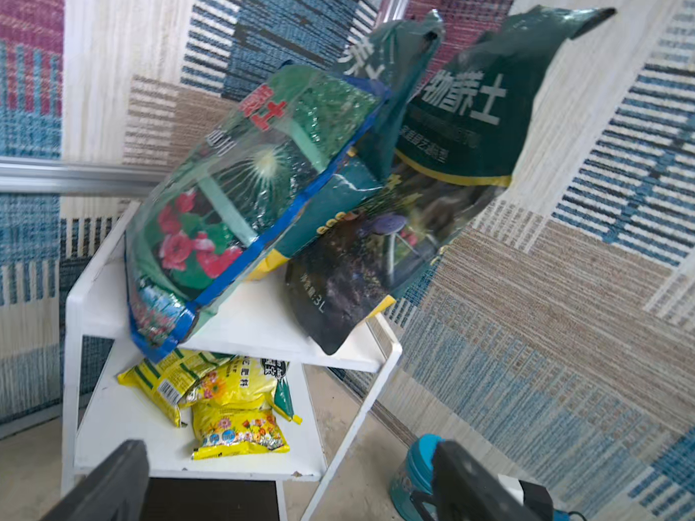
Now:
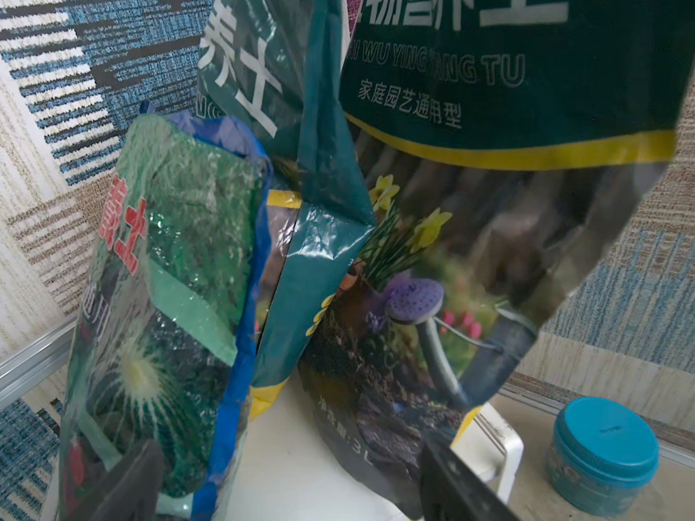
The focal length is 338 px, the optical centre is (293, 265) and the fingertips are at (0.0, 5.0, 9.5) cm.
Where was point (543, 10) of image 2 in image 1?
[491, 118]
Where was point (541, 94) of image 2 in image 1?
[480, 154]
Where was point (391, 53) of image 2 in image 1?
[425, 118]
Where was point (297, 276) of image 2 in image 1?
[334, 185]
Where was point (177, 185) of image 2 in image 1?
[323, 96]
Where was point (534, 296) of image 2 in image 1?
[443, 229]
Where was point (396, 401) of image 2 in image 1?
[356, 272]
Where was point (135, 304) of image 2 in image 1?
[269, 139]
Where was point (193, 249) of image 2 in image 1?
[319, 125]
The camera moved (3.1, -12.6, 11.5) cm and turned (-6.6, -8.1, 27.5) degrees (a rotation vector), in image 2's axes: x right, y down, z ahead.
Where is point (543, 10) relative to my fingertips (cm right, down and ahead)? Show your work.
In image 1: (491, 118)
Lens distortion: small, but non-square pixels can throw off triangulation
Depth ≈ 11.2 cm
Right of the camera ≈ 8.4 cm
Down from the camera ≈ -8.0 cm
Offset = (right, down, depth) − fingertips = (8.4, -8.0, 11.2) − (0.0, 5.0, 9.5) = (8.4, -13.0, 1.7) cm
Is that point where the fingertips would close? no
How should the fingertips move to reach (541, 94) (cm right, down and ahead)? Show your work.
In image 1: (480, 154)
Lens distortion: small
With the camera's turn undone = (480, 154) rotated by (6.6, 8.1, -27.5) degrees = (464, 0)
Parallax in y = 0 − 94 = -94 px
Pixels from centre = 0 − 265 = -265 px
Depth = (focal length × move down − pixels from centre × move ahead) ÷ parallax = (338 × (-12.6) − (-265) × 11.5) ÷ (-94) = (-4258.8 − (-3047.5)) ÷ (-94) = -1211.3 ÷ (-94) = 12.9 cm
Right of the camera ≈ 9.5 cm
Down from the camera ≈ -6.2 cm
Offset = (right, down, depth) − fingertips = (9.5, -6.2, 12.9) − (0.0, 5.0, 9.5) = (9.5, -11.2, 3.4) cm
Is that point where the fingertips would close? no
